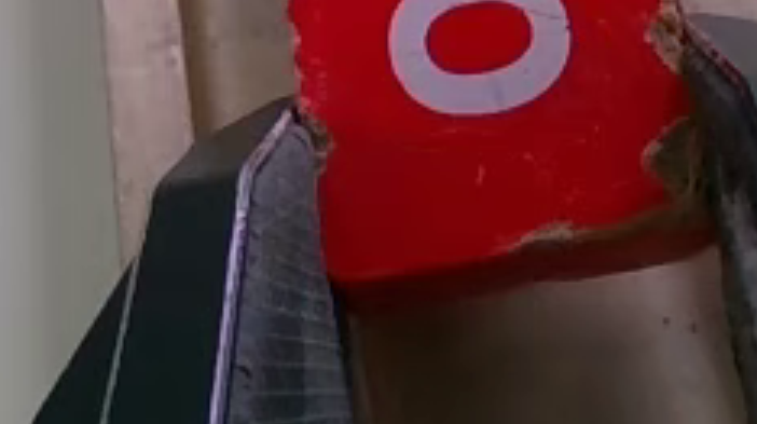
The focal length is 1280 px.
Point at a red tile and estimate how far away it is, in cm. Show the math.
Position in the image: (486, 79)
Endpoints: (311, 117), (670, 63)
Apparent span = √((670 - 311)² + (117 - 63)²) = 363 px
True span ≈ 2.8 cm
Depth = focal length · true span / apparent span = 1280 · 2.8 / 363 = 9.9 cm
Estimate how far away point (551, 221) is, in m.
0.093
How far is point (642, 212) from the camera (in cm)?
9.3
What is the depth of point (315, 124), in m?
0.100
